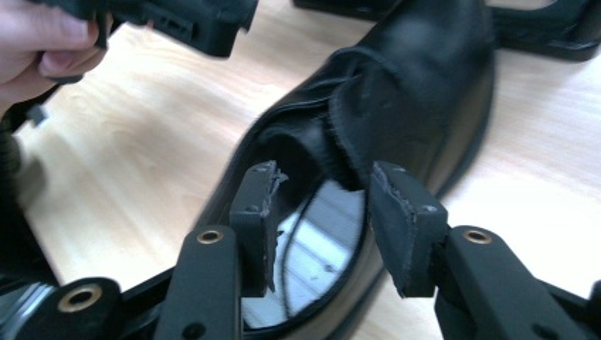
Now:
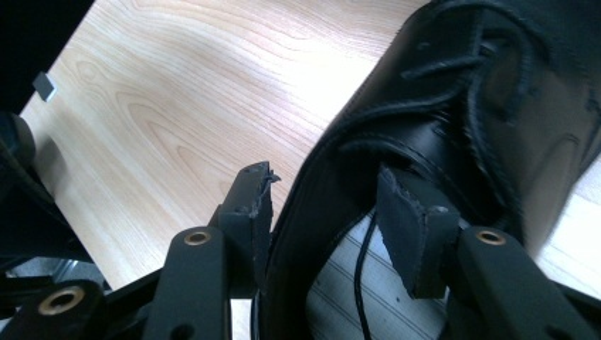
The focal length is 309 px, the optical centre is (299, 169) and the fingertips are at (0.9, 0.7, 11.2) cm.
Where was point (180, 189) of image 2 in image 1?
[148, 202]
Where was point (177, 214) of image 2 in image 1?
[143, 224]
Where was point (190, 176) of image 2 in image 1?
[158, 191]
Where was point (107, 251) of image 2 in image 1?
[70, 260]
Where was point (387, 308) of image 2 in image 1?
[303, 285]
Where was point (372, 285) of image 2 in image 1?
[293, 268]
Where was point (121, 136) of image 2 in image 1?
[101, 158]
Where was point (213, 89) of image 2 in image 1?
[187, 121]
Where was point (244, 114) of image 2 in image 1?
[211, 140]
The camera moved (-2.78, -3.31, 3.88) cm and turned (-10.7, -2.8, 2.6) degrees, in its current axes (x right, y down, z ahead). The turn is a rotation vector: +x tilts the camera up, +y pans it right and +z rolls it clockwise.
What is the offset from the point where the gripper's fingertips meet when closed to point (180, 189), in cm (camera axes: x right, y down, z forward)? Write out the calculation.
Match in image 1: (148, 202)
Lens distortion: small
Without the rotation = (148, 202) rotated by (10.7, 2.8, -2.6) degrees = (167, 150)
Disparity in y = 150 - 189 = -39 px
Pixels from centre = 150 - 169 = -19 px
Depth = (focal length * move down - pixels from centre * move ahead) / disparity = (309 * (-3.31) - (-19) * 3.88) / (-39) = (-1022.79 - (-73.72)) / (-39) = -949.07 / (-39) = 24.3 cm
Right of the camera = (x - centre x) * depth / focal length = (180 - 299) * 24.3 / 309 = -9.4 cm
Down from the camera = (y - centre y) * depth / focal length = (189 - 169) * 24.3 / 309 = 1.6 cm
From the fingertips = (right, down, depth) - fingertips = (-9.4, 1.6, 24.3) - (0.9, 0.7, 11.2) = (-10.3, 0.9, 13.1) cm
If I closed now, would that point be between the fingertips? no
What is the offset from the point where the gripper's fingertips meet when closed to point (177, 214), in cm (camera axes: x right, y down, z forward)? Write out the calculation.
Match in image 1: (143, 224)
Lens distortion: small
Without the rotation = (143, 224) rotated by (10.7, 2.8, -2.6) degrees = (165, 172)
Disparity in y = 172 - 214 = -42 px
Pixels from centre = 172 - 169 = 3 px
Depth = (focal length * move down - pixels from centre * move ahead) / disparity = (309 * (-3.31) - 3 * 3.88) / (-42) = (-1022.79 - 11.64) / (-42) = -1034.43 / (-42) = 24.6 cm
Right of the camera = (x - centre x) * depth / focal length = (177 - 299) * 24.6 / 309 = -9.7 cm
Down from the camera = (y - centre y) * depth / focal length = (214 - 169) * 24.6 / 309 = 3.6 cm
From the fingertips = (right, down, depth) - fingertips = (-9.7, 3.6, 24.6) - (0.9, 0.7, 11.2) = (-10.6, 2.9, 13.4) cm
If I closed now, would that point be between the fingertips? no
